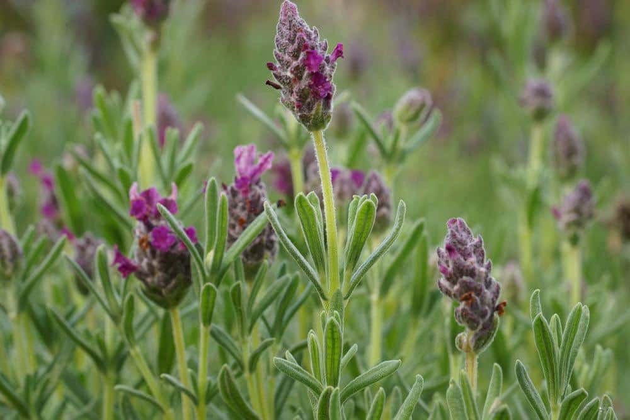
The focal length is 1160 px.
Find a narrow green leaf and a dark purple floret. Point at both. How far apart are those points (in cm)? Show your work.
Narrow green leaf: at (377, 250), depth ~ 23.9 cm
Dark purple floret: at (470, 284), depth ~ 24.1 cm
Gap across the image ~ 2.1 cm
Depth gap = 24.1 - 23.9 = 0.2 cm
Distance = sqrt(gap across the image**2 + depth gap**2) = sqrt(2.1**2 + 0.2**2) = 2.1 cm
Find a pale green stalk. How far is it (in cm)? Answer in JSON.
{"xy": [327, 211], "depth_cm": 23.5}
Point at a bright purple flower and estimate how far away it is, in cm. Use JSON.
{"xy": [250, 166], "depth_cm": 27.0}
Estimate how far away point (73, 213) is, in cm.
35.2
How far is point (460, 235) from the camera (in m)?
0.24
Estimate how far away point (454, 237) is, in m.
0.24
